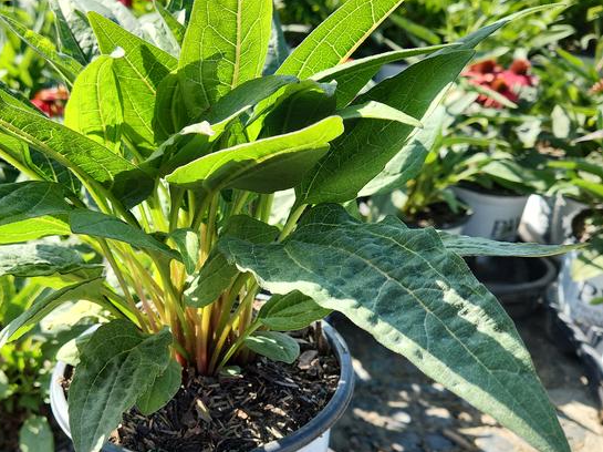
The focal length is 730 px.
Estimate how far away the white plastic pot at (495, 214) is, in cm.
241.6
